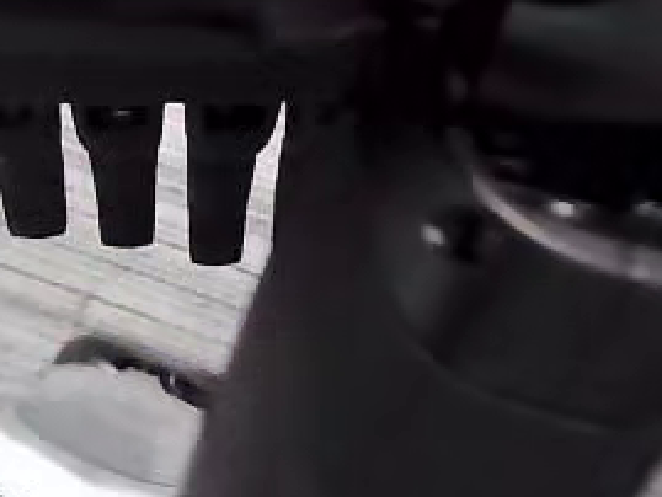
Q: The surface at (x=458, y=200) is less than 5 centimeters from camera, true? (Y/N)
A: N
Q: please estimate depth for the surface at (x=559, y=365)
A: 6.9 centimeters
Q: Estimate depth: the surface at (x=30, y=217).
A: 13.7 centimeters
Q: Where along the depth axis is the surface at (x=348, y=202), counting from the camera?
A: 7.2 centimeters
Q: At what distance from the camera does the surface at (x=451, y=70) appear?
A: 6.2 centimeters
